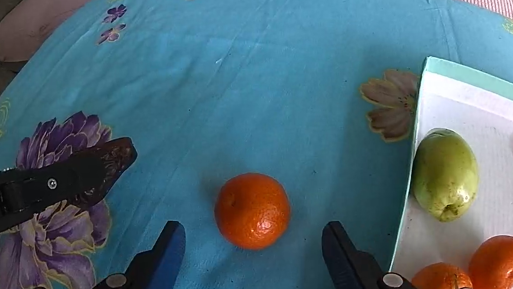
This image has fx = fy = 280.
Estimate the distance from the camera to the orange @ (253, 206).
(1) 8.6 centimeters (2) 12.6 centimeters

(2) 12.6 centimeters

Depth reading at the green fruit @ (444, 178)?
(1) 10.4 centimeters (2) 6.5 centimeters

(1) 10.4 centimeters

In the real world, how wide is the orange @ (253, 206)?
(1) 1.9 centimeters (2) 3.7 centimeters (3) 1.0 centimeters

(2) 3.7 centimeters

